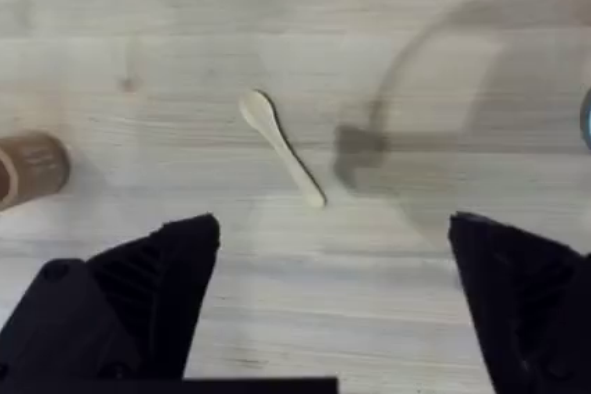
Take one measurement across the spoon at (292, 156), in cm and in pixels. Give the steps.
True size ~ 10.8 cm
Edges: (245, 94), (325, 200)
Size in pixels = sqrt((325 - 245)**2 + (200 - 94)**2) = 133 px
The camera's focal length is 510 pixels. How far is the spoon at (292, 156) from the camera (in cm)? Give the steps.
Depth = focal length * true size / size in pixels = 510 * 10.8 / 133 = 41.4 cm
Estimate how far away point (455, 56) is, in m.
0.381
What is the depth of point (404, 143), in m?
0.401
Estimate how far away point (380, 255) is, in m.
0.426
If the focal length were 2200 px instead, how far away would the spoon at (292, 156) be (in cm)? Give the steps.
Depth = focal length * true size / size in pixels = 2200 * 10.8 / 133 = 178.6 cm
